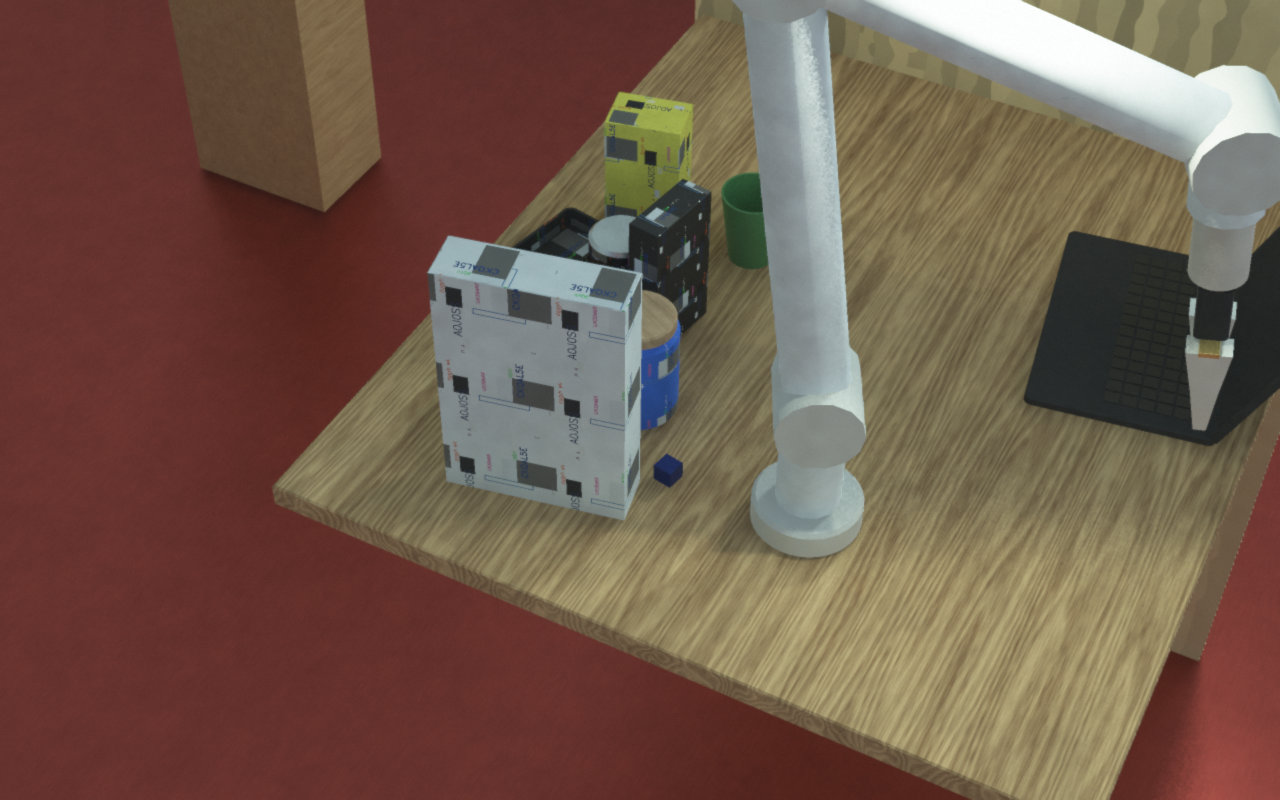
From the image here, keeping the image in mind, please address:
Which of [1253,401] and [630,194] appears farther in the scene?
[630,194]

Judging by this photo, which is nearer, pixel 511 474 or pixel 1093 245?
pixel 511 474

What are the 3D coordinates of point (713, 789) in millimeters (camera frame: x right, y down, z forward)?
(109, 575, 2777)

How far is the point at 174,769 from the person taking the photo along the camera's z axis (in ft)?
9.165

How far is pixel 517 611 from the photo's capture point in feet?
9.886

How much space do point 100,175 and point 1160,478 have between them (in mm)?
2513

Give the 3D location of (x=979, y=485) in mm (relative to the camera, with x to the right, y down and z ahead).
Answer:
(357, 90, 1978)

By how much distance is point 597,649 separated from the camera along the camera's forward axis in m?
2.960

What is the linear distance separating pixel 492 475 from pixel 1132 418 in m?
0.694

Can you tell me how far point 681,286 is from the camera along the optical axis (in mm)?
2085

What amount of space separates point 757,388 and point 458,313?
1.378 ft

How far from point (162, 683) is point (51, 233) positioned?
1162 millimetres

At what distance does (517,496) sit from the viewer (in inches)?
77.13

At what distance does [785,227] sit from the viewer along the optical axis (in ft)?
5.370

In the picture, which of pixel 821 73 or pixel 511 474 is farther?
pixel 511 474

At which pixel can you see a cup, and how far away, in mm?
(744,221), 2164 mm

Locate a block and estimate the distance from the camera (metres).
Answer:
(668,470), 1.959 metres

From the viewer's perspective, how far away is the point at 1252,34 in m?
2.239

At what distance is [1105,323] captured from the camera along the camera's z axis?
2144mm
